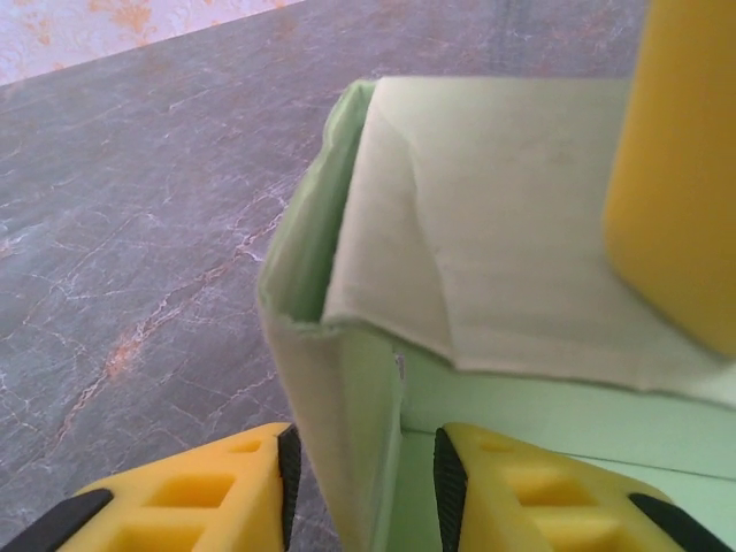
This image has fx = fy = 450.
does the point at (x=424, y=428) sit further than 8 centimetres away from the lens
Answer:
Yes.
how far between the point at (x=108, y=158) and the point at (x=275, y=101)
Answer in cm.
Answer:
approx 10.7 centimetres
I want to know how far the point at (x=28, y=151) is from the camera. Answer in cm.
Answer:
It's 27.4 centimetres away.
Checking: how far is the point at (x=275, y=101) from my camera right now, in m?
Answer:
It's about 0.295 metres away.
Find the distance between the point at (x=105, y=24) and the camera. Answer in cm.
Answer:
It's roughly 38.6 centimetres from the lens.
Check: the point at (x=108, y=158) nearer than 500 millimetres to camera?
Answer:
Yes.
